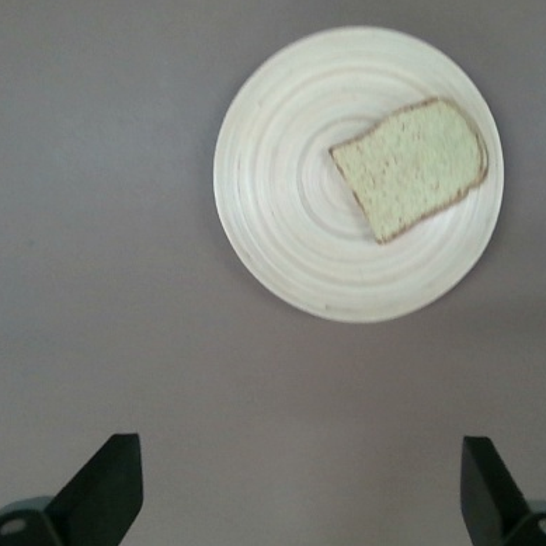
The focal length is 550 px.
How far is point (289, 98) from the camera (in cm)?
57.1
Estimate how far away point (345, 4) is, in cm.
58.1
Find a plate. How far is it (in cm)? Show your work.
Location: (295, 225)
Edges: (256, 277), (462, 70)
Size in the image = sqrt((462 - 256)**2 + (277 - 70)**2) = 292 px
Physical size ~ 30.4 cm
Depth = focal length * physical size / size in the image = 550 * 30.4 / 292 = 57.3 cm
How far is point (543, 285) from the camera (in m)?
0.615
